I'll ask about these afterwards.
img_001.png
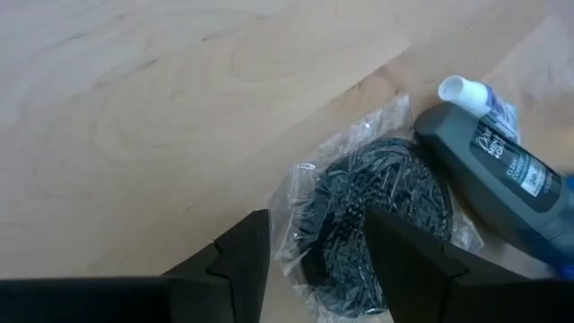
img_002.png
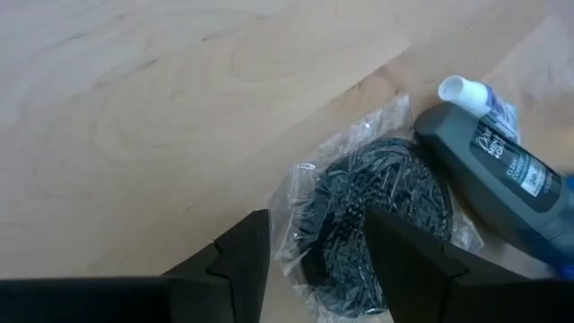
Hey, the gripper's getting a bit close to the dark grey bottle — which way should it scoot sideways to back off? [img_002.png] left
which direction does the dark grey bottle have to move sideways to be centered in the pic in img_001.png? left
